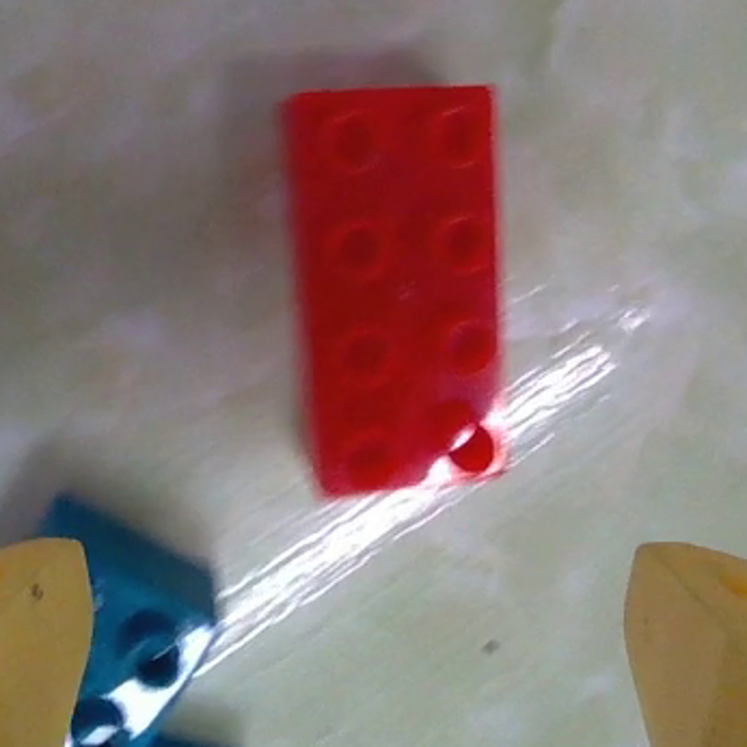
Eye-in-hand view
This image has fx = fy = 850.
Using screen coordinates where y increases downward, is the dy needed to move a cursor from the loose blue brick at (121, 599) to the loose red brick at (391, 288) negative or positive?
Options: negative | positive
negative

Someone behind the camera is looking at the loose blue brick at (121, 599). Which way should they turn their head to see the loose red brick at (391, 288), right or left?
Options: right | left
right

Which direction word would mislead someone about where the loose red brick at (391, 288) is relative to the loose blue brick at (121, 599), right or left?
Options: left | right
left

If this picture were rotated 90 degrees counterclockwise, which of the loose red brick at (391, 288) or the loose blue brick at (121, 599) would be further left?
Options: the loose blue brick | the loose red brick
the loose red brick

